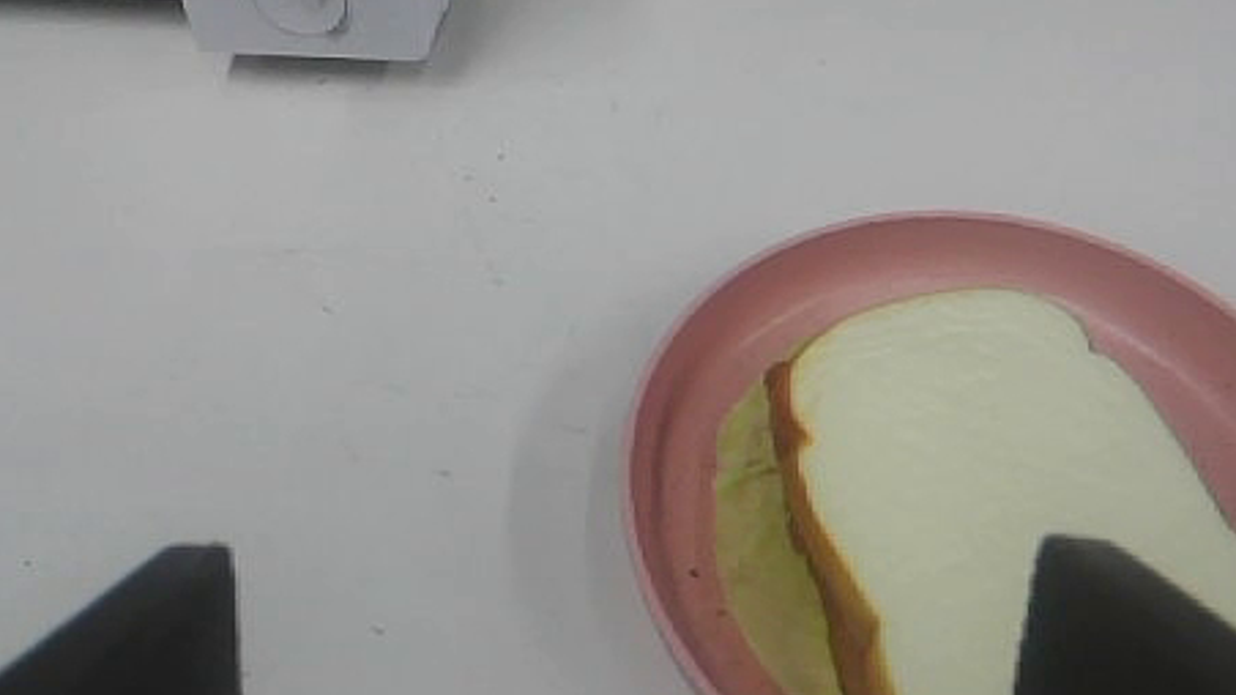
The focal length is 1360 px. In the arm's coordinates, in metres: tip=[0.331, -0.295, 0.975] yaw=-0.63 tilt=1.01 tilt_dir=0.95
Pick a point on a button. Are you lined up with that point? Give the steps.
Button: pixel (304, 1)
Going straight down, the gripper lands: below the picture
Error right in the picture: about -0.118 m
Error up in the picture: about 0.348 m
Picture right, in the arm's axes = (cos(yaw), sin(yaw)) = (cos(-0.63), sin(-0.63)) = (0.808, -0.589)
Picture up, in the arm's axes = (-sin(yaw), cos(yaw)) = (0.589, 0.808)
Move = error right * picture right + error up * picture up = -0.118 * (0.808, -0.589) + 0.348 * (0.589, 0.808) = (0.110, 0.351) m
Goal = tip + move = (0.331, -0.295) + (0.110, 0.351) = (0.441, 0.056) m
Distance to move = sqrt(0.110^2 + 0.351^2) = 0.368 m
Lined up (within 0.02 m)? 0.368 >= 0.02, so no
